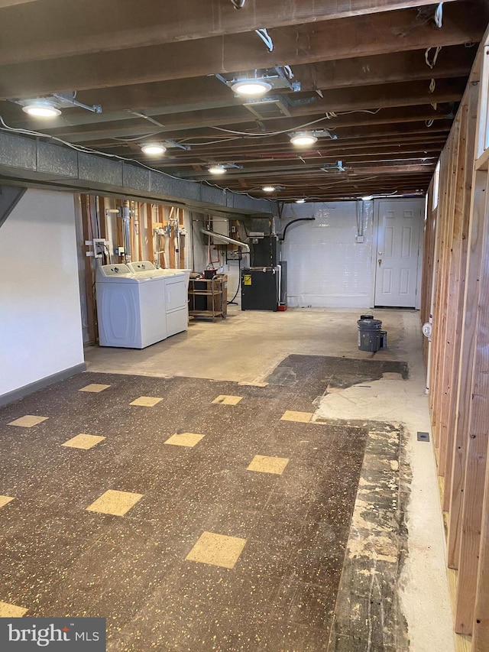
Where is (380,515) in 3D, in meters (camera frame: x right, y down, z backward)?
(0.70, 0.97, -2.40)

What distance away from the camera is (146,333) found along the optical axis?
6.16 meters

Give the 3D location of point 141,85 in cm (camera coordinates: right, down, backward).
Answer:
(-57, -134, -263)

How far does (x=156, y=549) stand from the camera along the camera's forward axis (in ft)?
7.07

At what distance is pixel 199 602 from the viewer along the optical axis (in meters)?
1.84

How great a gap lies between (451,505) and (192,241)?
804 centimetres

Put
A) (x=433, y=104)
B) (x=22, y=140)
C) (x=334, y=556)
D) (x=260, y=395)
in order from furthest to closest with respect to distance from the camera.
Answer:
1. (x=260, y=395)
2. (x=22, y=140)
3. (x=433, y=104)
4. (x=334, y=556)

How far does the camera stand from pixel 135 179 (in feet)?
14.8

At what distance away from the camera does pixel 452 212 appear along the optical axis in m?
2.57

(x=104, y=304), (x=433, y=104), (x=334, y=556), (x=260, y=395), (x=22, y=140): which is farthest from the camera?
(x=104, y=304)

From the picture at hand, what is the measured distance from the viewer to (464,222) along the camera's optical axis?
6.88 feet

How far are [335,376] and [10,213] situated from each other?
3.40 m

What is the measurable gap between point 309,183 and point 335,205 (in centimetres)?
349

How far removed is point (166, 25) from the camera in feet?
5.66

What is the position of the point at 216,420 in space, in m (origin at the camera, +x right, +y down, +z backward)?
(-0.22, 0.74, -3.69)

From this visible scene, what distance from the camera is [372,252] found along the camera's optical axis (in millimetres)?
9367

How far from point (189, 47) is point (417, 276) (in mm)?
7807

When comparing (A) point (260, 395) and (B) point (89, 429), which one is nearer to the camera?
(B) point (89, 429)

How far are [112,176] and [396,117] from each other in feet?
8.09

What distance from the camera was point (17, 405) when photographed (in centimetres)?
410

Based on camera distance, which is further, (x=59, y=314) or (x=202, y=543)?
(x=59, y=314)

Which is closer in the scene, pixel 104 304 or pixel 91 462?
pixel 91 462

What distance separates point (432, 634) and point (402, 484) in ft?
3.50
